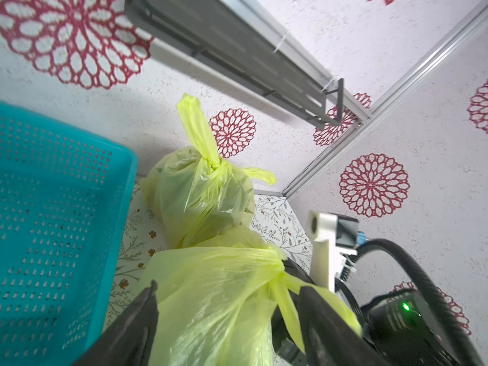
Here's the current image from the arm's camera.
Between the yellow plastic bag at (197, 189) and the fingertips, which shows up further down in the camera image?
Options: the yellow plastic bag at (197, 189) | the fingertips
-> the fingertips
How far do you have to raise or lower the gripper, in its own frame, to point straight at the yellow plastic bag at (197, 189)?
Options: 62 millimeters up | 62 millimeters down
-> 62 millimeters down
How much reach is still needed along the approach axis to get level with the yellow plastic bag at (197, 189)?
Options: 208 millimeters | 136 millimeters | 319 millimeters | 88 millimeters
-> 208 millimeters
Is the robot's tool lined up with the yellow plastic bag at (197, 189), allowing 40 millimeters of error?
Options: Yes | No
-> No
